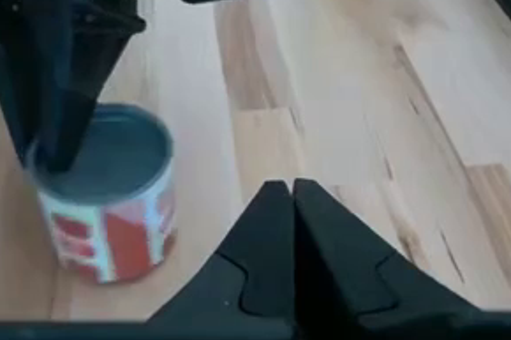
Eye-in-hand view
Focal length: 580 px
A grasp on the red-labelled can at pixel (104, 198) requires a jaw opening of about 57mm.
The distance from the camera to the red-labelled can at pixel (104, 198) is 239mm.
